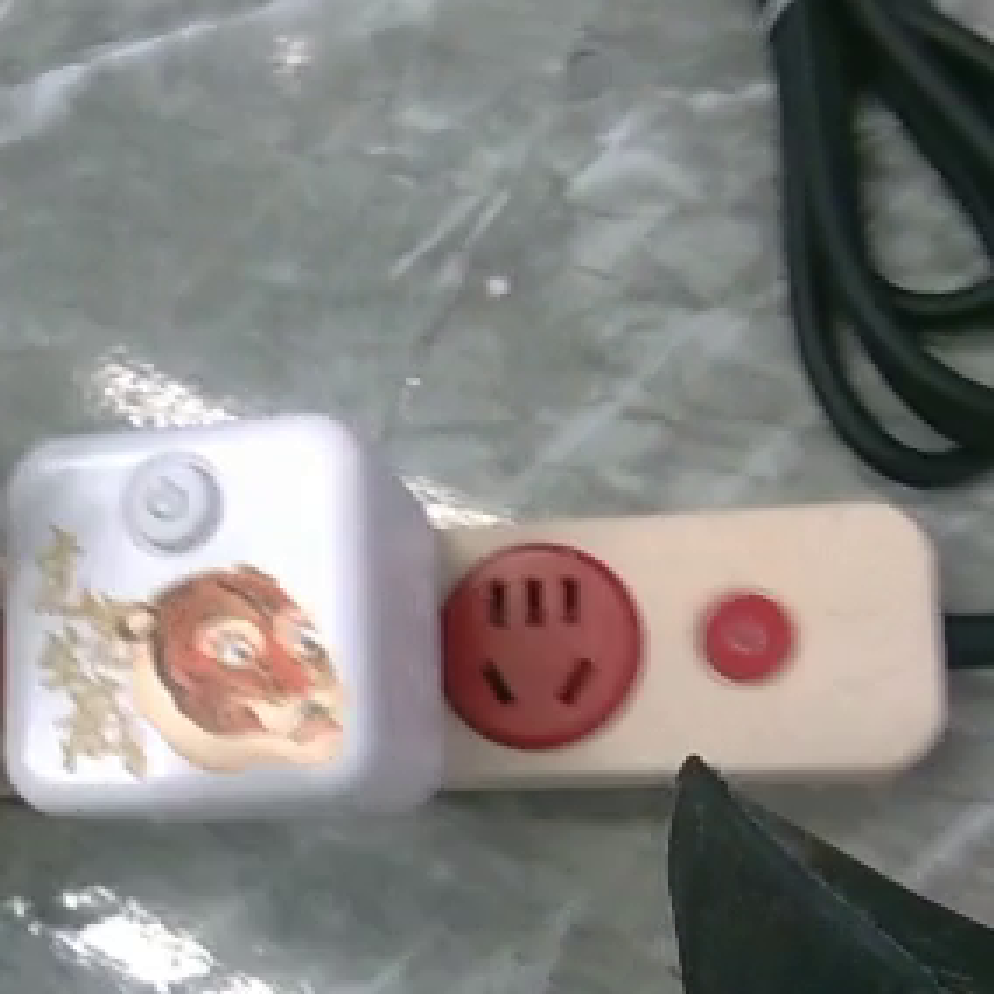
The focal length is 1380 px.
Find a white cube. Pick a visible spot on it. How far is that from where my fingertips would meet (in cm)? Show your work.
Where the fingertips would meet: at (277, 808), depth ≈ 14.9 cm
White cube: at (225, 582), depth ≈ 19.4 cm
Ahead = object depth - fingertip depth = 19.4 - 14.9 = 4.5 cm
Right of the fingertips ≈ -0.9 cm
Down from the fingertips ≈ -2.6 cm
Distance = sqrt(ahead^2 + right^2 + down^2) = sqrt(4.5^2 + (-0.9)^2 + (-2.6)^2) = 5.3 cm
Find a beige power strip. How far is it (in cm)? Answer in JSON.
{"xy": [757, 642], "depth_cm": 23.2}
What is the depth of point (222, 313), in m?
0.303
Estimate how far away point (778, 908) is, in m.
0.111
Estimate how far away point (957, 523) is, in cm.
25.5
